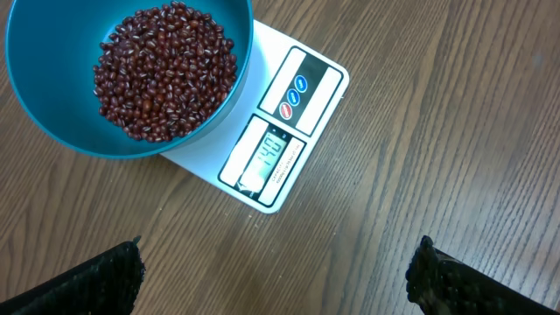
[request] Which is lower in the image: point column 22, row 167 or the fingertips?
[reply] The fingertips are lower in the image.
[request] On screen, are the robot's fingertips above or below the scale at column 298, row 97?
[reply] The robot's fingertips appear below the scale at column 298, row 97 in the camera image.
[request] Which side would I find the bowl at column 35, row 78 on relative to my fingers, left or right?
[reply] Pretty sure it's left.
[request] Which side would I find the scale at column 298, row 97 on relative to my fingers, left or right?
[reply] Pretty sure it's right.
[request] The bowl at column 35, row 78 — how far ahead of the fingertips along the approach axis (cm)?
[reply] Around 12.9 centimetres to go.
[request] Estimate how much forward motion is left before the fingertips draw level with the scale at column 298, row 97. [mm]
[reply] About 185 millimetres, forward only.
